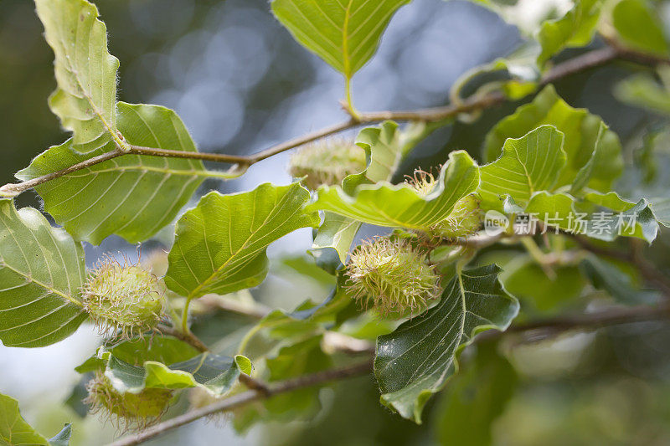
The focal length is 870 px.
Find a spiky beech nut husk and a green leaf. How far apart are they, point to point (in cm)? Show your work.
Spiky beech nut husk: pixel (391, 276), depth ≈ 20.3 cm
Green leaf: pixel (121, 179), depth ≈ 22.0 cm
Difference across the image ≈ 7.1 cm
Depth difference = 22.0 - 20.3 = 1.7 cm
Total distance = √(difference across the image² + depth difference²) = √(7.1² + 1.7²) = 7.3 cm
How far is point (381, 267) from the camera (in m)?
0.203
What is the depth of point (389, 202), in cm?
18.2
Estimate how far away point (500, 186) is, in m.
0.210
